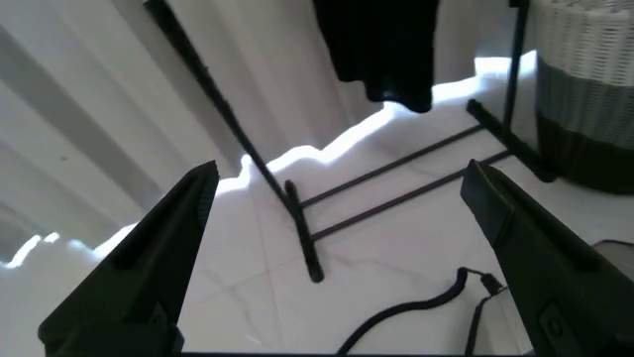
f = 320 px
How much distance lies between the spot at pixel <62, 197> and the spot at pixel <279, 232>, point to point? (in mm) around 750mm
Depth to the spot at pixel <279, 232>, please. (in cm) around 105.4cm
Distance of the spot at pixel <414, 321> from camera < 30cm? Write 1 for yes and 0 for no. 0
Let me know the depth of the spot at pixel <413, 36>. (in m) around 0.616m
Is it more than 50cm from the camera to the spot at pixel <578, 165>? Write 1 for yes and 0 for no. 1
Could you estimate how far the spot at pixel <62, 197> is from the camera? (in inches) around 43.1in
